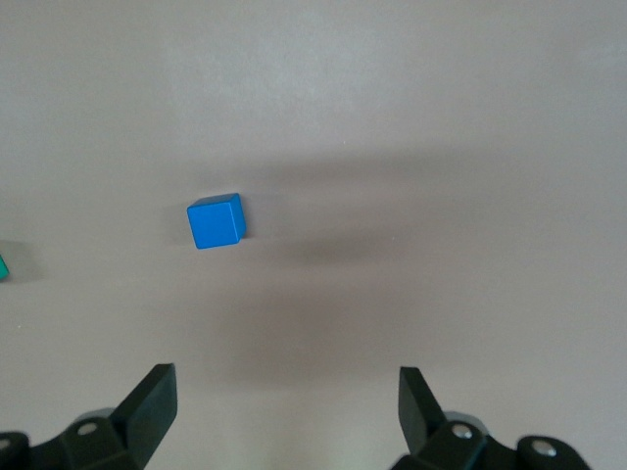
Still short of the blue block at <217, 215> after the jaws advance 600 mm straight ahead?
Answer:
nope
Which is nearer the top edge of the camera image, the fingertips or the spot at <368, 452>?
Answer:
the fingertips
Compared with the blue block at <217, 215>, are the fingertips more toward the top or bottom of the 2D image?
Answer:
bottom
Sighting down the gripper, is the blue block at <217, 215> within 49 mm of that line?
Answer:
nope
